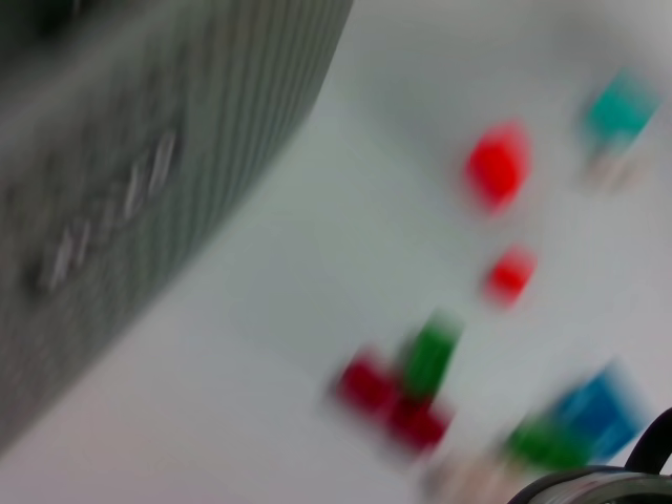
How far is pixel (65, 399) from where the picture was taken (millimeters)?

243

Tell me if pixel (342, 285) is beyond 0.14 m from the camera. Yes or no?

yes

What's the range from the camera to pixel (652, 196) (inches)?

14

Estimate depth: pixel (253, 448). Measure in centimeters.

25

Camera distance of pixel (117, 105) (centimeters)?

14

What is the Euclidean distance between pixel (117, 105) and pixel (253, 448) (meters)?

0.16

